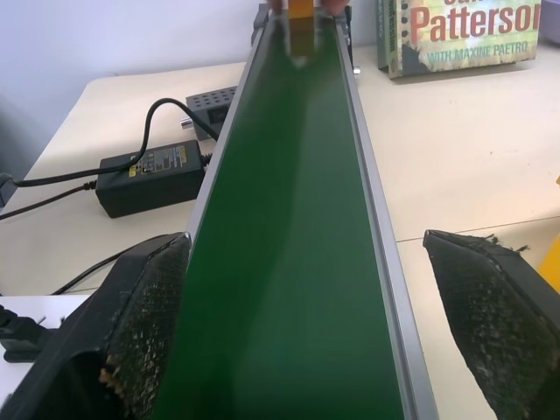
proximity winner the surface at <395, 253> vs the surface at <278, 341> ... the surface at <278, 341>
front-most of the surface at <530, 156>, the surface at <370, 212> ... the surface at <370, 212>
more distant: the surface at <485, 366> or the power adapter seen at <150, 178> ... the power adapter seen at <150, 178>
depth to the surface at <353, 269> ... 13.4 cm
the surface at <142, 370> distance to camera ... 6.5 cm
